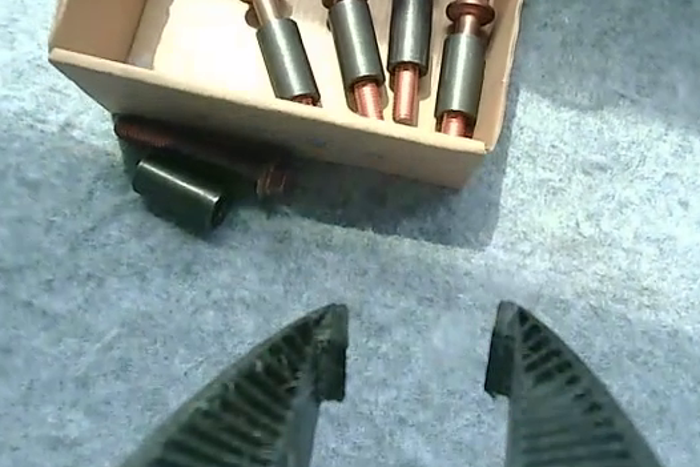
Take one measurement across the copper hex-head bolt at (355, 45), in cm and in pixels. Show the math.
Physical size ≈ 1.6 cm
Edge pixels: (336, 49), (375, 42)
Size in the image = √((375 − 336)² + (49 − 42)²) = 40 px
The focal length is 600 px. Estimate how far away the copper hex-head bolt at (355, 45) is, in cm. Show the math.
Distance = focal length × physical size ÷ size in the image = 600 × 1.6 ÷ 40 = 24.0 cm
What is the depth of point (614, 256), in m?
0.251
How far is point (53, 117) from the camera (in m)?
0.248
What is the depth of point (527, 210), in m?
0.253
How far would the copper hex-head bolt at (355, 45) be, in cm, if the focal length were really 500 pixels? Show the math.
Distance = focal length × physical size ÷ size in the image = 500 × 1.6 ÷ 40 = 20.0 cm
